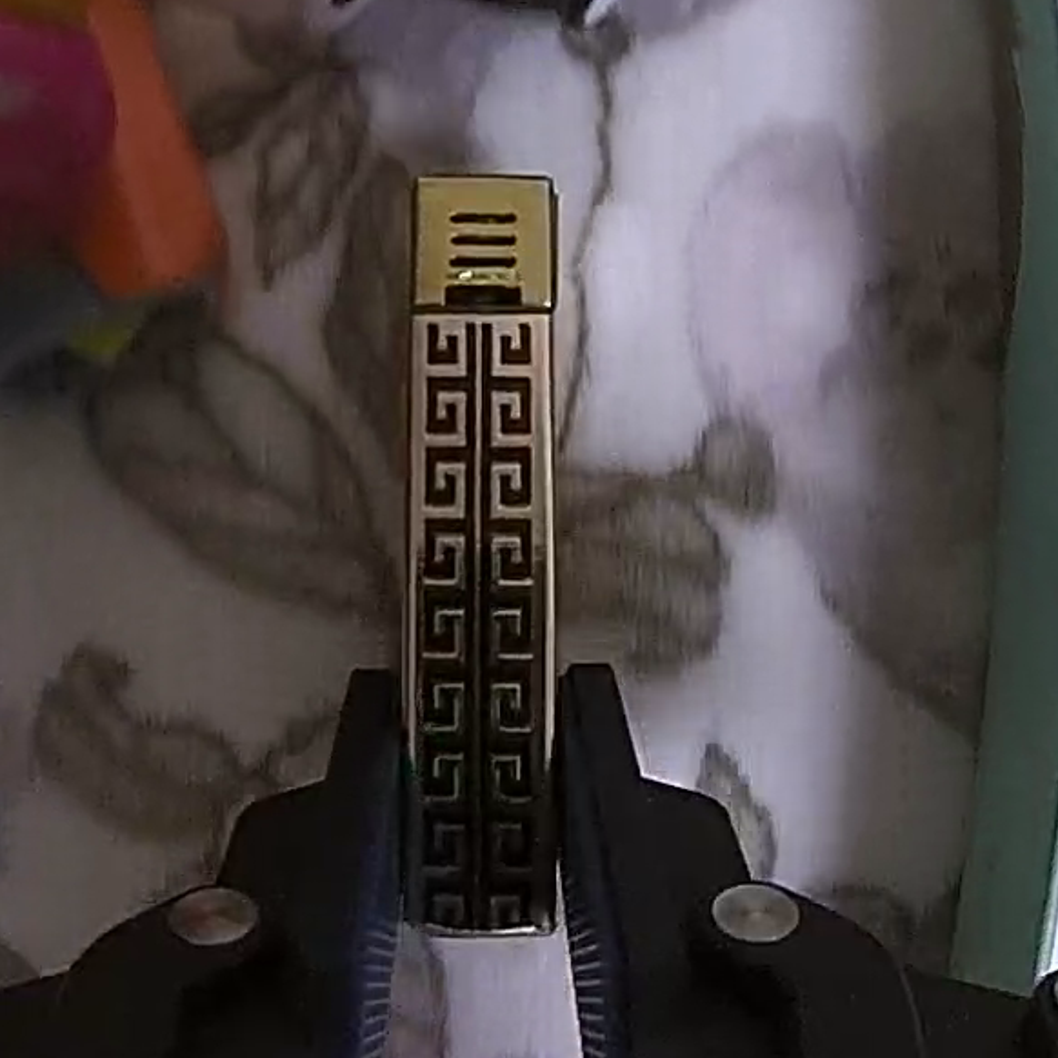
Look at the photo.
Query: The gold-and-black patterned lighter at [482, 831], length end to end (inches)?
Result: 3.1in
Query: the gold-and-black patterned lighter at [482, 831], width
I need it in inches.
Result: 0.6in
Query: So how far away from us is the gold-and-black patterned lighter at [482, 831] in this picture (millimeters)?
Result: 109mm
